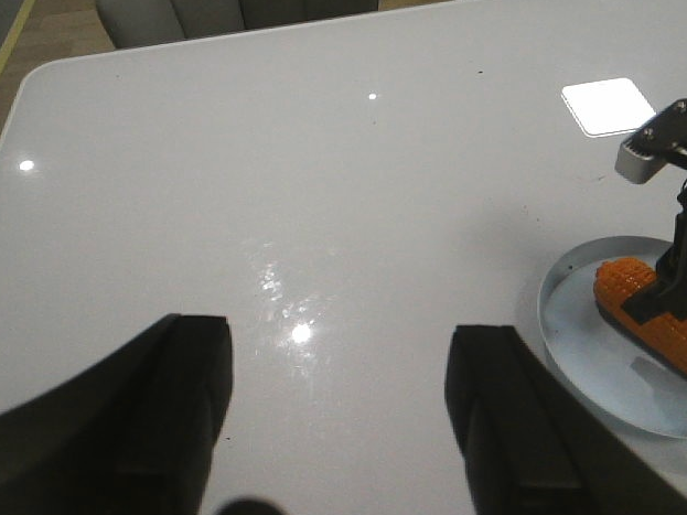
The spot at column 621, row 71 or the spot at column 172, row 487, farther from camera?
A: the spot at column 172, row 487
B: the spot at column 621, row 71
B
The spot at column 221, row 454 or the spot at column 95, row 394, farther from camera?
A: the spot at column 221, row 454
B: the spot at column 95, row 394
A
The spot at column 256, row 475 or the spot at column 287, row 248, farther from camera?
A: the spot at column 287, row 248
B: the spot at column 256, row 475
A
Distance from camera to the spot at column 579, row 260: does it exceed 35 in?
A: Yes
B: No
B
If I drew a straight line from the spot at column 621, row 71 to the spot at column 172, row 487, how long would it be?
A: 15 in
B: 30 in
B
